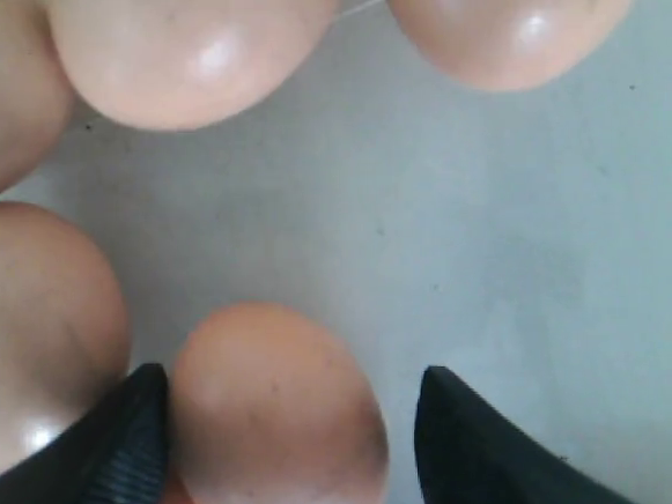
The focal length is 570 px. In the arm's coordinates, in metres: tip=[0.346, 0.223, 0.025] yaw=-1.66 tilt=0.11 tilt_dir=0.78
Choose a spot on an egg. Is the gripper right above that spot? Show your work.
Egg: at (273, 429)
Where the gripper would land: (297, 404)
Gap right in the picture ≈ -0.003 m
Gap up in the picture ≈ 0.009 m (as if seen from straight overhead; perspective puts the point's pixel below the landing spot)
Picture right, in the arm's axes = (cos(yaw), sin(yaw)) = (cos(-1.66), sin(-1.66)) = (-0.089, -0.996)
Picture up, in the arm's axes = (-sin(yaw), cos(yaw)) = (0.996, -0.089)
Move = gap right * picture right + gap up * picture up = -0.003 * (-0.089, -0.996) + 0.009 * (0.996, -0.089) = (0.009, 0.002) m
Goal = tip + move = (0.346, 0.223) + (0.009, 0.002) = (0.355, 0.225) m
Length of the move = sqrt(0.009^2 + 0.002^2) = 0.009 m
Lined up (within 0.02 m)? 0.009 < 0.02, so yes
